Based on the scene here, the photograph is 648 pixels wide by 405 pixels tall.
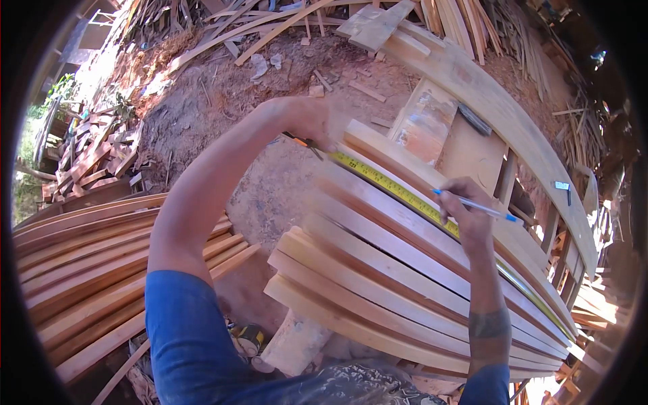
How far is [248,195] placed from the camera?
1268mm

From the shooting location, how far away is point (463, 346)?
0.354m

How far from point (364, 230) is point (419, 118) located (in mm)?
334

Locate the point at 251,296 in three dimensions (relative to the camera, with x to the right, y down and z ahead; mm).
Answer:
(-535, 595, 1252)

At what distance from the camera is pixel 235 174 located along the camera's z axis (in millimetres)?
232

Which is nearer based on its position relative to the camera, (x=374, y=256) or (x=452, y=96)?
(x=374, y=256)

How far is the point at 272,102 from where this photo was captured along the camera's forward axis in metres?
0.246

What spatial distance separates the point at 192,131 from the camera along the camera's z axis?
113.2 centimetres

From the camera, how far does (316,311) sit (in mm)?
362

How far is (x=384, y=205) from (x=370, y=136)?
0.422 feet

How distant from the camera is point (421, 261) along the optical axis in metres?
0.365

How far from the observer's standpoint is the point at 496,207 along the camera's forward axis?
1.653ft

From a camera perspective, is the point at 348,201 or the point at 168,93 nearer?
the point at 348,201

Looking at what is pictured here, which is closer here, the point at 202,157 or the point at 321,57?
the point at 202,157

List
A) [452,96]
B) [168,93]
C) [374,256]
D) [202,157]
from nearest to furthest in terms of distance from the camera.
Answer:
1. [202,157]
2. [374,256]
3. [452,96]
4. [168,93]

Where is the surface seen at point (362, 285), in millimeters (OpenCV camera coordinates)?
(61, 142, 365)

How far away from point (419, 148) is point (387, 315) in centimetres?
38.3

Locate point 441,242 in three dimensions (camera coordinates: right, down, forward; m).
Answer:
(0.219, 0.066, 0.361)

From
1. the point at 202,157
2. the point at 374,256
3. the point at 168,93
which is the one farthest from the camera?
the point at 168,93

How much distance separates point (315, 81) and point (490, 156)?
3.991 ft

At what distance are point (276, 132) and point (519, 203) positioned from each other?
115.6 cm

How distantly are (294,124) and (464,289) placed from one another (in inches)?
18.24

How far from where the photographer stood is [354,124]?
0.360m
